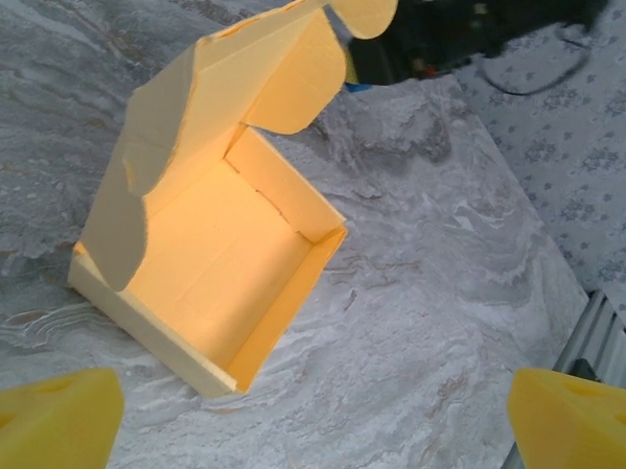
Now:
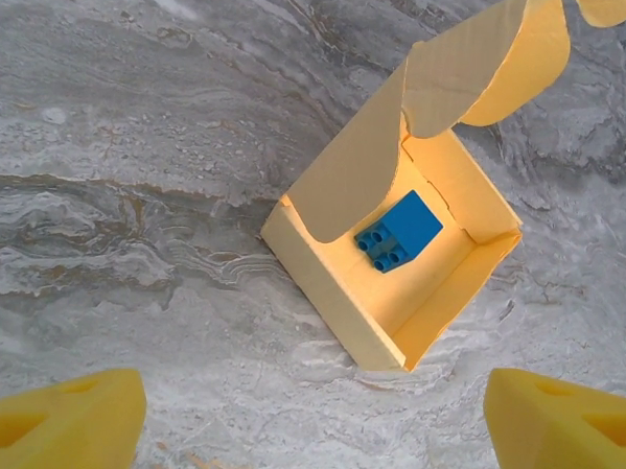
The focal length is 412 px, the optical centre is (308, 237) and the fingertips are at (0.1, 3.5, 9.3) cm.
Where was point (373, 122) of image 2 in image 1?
[115, 173]
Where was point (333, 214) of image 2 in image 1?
[117, 264]
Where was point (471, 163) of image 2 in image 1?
[289, 169]
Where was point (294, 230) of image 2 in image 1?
[94, 278]
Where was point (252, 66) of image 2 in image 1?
[37, 95]
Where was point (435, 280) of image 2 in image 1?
[275, 288]
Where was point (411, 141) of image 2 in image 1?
[232, 154]
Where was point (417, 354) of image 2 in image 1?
[251, 372]
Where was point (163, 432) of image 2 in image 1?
out of view
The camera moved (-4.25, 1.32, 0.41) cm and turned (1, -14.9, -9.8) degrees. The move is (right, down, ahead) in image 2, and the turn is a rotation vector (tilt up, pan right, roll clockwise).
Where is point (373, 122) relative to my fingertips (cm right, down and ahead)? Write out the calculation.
In image 1: (115, 173)
Lens distortion: small
Without the rotation = (115, 173) rotated by (-1, 14.9, 9.8) degrees = (245, 164)
Shift in x = 245 - 373 = -128 px
Pixels from centre = 245 - 308 = -63 px
Depth = (focal length × move right - pixels from centre × move ahead) / shift = (412 × (-4.25) - (-63) × 0.41) / (-128) = (-1751 - (-25.83)) / (-128) = -1725.17 / (-128) = 13.5 cm
Right of the camera = (x - centre x) × depth / focal length = (373 - 308) × 13.5 / 412 = 2.1 cm
Down from the camera = (y - centre y) × depth / focal length = (122 - 237) × 13.5 / 412 = -3.8 cm
From the fingertips = (right, down, depth) - fingertips = (2.1, -3.8, 13.5) - (0.1, 3.5, 9.3) = (2.0, -7.3, 4.2) cm
Would closing now pinch that exact spot? no
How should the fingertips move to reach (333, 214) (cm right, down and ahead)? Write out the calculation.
In image 1: (117, 264)
Lens distortion: small
Without the rotation = (117, 264) rotated by (-1, 14.9, 9.8) degrees = (233, 247)
Shift in x = 233 - 333 = -100 px
Pixels from centre = 233 - 308 = -75 px
Depth = (focal length × move right - pixels from centre × move ahead) / shift = (412 × (-4.25) - (-75) × 0.41) / (-100) = (-1751 - (-30.75)) / (-100) = -1720.25 / (-100) = 17.2 cm
Right of the camera = (x - centre x) × depth / focal length = (333 - 308) × 17.2 / 412 = 1.0 cm
Down from the camera = (y - centre y) × depth / focal length = (214 - 237) × 17.2 / 412 = -1.0 cm
From the fingertips = (right, down, depth) - fingertips = (1.0, -1.0, 17.2) - (0.1, 3.5, 9.3) = (0.9, -4.5, 7.9) cm
Would closing now pinch that exact spot? no
